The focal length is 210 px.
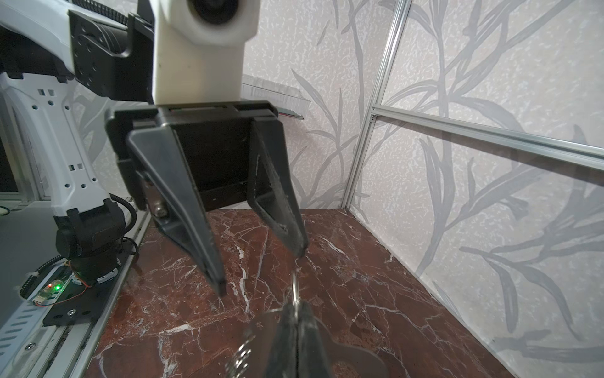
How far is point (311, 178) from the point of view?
0.870 m

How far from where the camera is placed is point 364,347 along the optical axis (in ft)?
1.310

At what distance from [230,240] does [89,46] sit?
0.483m

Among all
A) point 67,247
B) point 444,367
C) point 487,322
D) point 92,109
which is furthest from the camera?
point 92,109

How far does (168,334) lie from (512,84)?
81.2 cm

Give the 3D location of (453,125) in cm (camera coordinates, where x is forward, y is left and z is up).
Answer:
(52.9, -39.6, 15.1)

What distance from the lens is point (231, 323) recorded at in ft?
1.288

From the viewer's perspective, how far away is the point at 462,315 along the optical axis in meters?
0.522

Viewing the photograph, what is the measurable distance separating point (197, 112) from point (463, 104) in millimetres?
657

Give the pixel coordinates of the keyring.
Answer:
(356, 355)

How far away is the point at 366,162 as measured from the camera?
0.859m

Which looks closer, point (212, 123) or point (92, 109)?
point (212, 123)

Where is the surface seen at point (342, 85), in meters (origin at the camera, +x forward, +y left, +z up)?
(0.754, -0.169, 0.348)

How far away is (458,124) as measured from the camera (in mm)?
510

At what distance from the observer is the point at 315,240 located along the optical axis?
66.9 centimetres

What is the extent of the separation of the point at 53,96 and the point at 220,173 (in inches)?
14.57

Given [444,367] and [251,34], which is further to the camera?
[444,367]

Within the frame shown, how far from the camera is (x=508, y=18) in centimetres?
46.1
